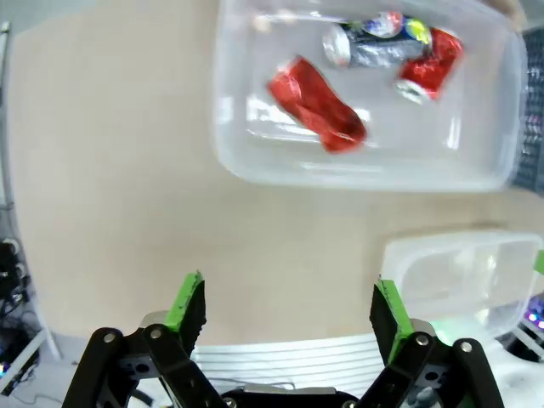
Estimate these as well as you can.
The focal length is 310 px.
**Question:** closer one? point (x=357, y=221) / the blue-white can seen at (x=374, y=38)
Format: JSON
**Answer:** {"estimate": "blue-white can seen at (x=374, y=38)"}

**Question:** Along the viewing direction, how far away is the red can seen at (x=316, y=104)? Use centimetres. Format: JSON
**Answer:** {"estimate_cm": 39.1}

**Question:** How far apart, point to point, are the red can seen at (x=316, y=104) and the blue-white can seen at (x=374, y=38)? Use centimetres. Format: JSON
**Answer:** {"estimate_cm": 13.5}

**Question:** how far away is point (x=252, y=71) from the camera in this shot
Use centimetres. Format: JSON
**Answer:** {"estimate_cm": 40.6}

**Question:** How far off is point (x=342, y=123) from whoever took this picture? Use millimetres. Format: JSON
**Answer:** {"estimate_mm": 394}

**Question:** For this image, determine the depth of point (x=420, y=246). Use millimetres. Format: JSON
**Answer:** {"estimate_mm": 473}

